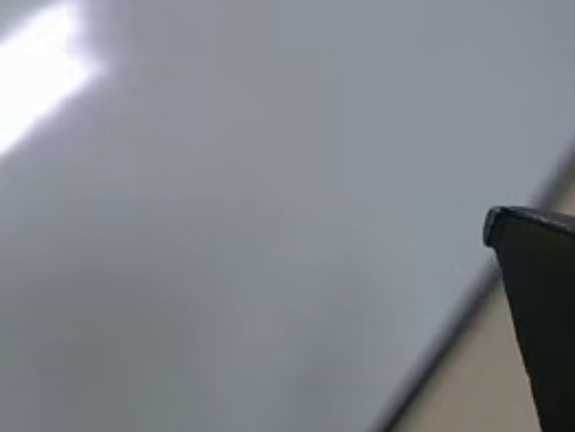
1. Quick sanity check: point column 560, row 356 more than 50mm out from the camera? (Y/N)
Y
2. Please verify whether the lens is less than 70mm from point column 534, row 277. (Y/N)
N
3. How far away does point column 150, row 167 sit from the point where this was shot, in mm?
185
